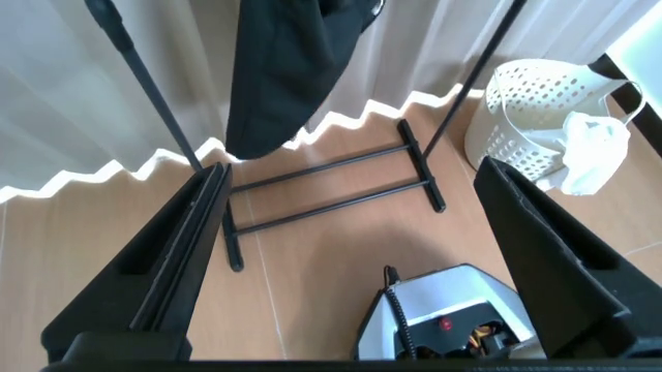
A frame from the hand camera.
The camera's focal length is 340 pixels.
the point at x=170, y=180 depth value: 128.3 centimetres.
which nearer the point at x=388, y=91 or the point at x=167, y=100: The point at x=167, y=100.
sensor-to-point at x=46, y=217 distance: 121.1 centimetres.
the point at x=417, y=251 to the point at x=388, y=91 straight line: 62.9 centimetres.
